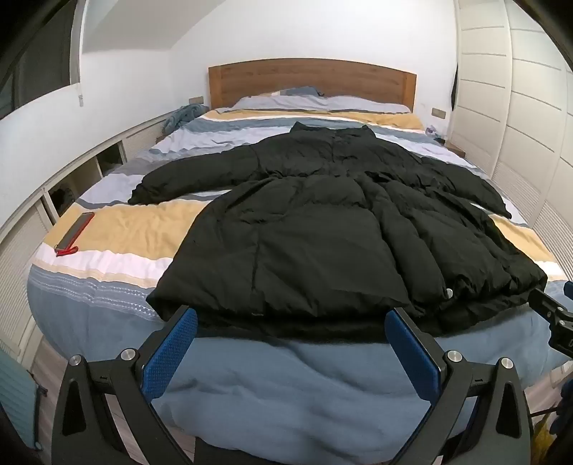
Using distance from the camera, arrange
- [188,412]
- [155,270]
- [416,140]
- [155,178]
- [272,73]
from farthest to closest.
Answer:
[272,73], [416,140], [155,178], [155,270], [188,412]

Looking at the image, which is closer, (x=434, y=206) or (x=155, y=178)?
(x=434, y=206)

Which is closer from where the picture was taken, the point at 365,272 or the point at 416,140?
the point at 365,272

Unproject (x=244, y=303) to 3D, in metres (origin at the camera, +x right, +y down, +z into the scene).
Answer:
(-0.043, 0.060, 0.202)

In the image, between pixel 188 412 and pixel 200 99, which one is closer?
pixel 188 412

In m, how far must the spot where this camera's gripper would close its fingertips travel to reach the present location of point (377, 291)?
0.103

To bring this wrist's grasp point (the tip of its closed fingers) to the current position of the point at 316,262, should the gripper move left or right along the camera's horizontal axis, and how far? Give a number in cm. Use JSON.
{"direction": "right", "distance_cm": 2.8}

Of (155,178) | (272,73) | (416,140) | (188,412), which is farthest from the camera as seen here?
(272,73)

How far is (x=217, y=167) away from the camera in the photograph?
1.718 feet

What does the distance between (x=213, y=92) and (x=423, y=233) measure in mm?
2285

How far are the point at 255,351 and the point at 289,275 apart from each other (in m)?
0.090

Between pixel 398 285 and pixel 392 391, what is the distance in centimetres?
11.2

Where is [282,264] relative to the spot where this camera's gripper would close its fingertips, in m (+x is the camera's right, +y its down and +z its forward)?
(-0.007, -0.011, 0.099)

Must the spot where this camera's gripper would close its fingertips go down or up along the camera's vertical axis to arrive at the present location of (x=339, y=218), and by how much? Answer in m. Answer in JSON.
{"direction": "up", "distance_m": 0.064}

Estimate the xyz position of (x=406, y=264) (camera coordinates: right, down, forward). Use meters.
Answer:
(0.128, 0.026, 0.214)

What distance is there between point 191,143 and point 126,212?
584 millimetres

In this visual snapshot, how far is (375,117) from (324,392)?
1.726 metres

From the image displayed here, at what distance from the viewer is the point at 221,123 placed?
4.003ft

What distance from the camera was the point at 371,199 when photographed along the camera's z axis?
0.338m

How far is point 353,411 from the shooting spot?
0.157 m

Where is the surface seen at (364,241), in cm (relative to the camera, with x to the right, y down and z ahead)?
(8.4, 0.0, 23.5)

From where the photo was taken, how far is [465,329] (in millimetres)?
209

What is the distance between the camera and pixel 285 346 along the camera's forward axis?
0.701 feet

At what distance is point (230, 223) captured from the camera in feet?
1.041

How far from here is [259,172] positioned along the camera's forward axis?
0.514 metres

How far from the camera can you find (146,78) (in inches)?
50.53

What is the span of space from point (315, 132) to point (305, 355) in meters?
0.681
